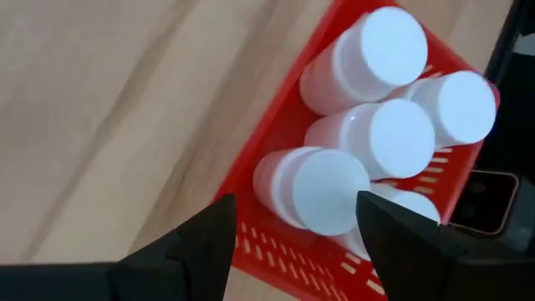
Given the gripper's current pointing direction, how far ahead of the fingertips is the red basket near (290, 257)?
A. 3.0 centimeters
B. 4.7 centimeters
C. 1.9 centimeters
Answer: A.
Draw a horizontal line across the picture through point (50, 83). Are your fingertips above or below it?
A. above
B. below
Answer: B.
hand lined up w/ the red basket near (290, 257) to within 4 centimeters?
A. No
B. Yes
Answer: A.
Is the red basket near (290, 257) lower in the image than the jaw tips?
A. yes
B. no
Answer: A.
